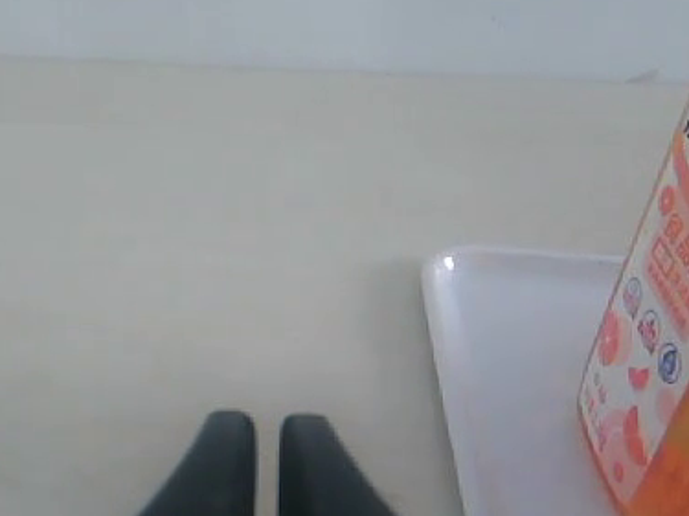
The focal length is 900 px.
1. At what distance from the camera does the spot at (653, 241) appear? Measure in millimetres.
About 319 millimetres from the camera.
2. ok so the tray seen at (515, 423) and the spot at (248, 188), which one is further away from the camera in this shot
My answer is the spot at (248, 188).
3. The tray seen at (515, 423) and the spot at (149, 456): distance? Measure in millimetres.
Looks like 157 millimetres.
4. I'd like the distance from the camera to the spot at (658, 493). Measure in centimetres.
The camera is 33.0 centimetres from the spot at (658, 493).
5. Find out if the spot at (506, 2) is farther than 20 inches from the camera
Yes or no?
yes
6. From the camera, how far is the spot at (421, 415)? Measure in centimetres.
It's 39.4 centimetres away.
